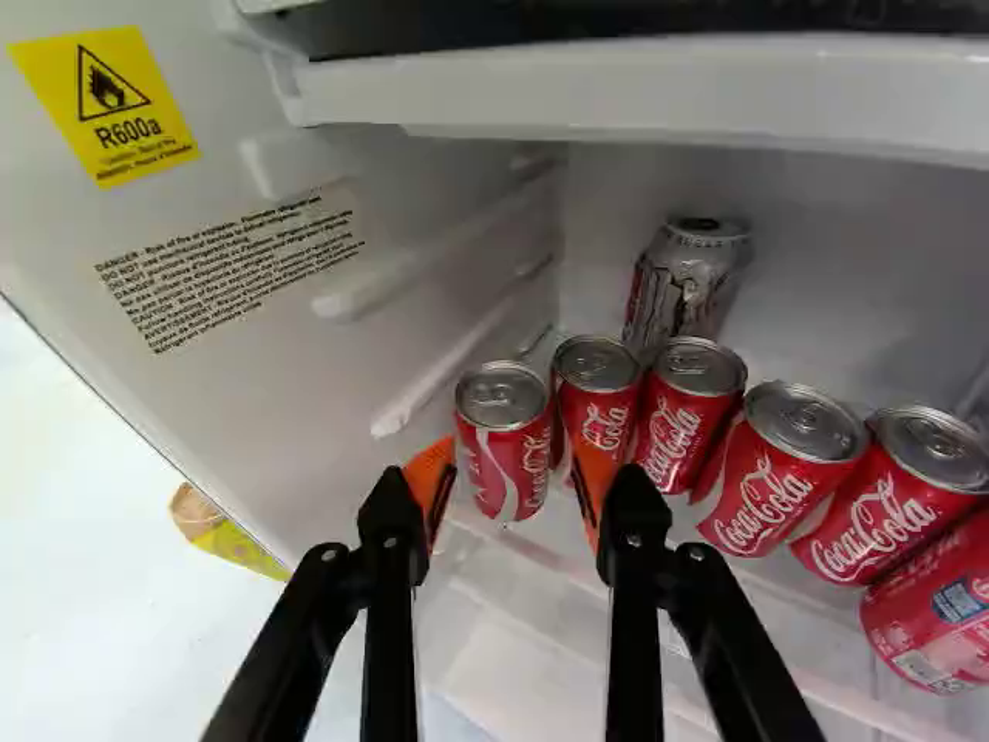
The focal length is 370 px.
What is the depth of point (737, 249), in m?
0.226
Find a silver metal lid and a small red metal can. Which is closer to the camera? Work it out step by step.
Silver metal lid: pixel (798, 418), depth ≈ 18.3 cm
Small red metal can: pixel (502, 398), depth ≈ 20.6 cm
Comparison: 18.3 < 20.6
Answer: silver metal lid
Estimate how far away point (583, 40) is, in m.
0.081
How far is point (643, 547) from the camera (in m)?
0.121
